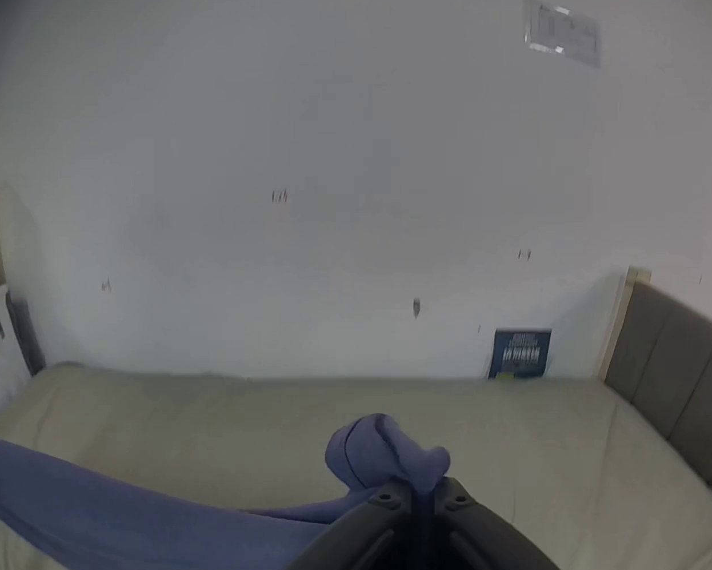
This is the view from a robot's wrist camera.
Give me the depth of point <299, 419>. About 659 mm.
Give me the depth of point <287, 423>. About 646 mm.
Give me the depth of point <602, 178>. About 655 mm.
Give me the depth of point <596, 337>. About 775 mm.
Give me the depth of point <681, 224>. About 643 mm.
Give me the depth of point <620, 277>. About 718 mm.
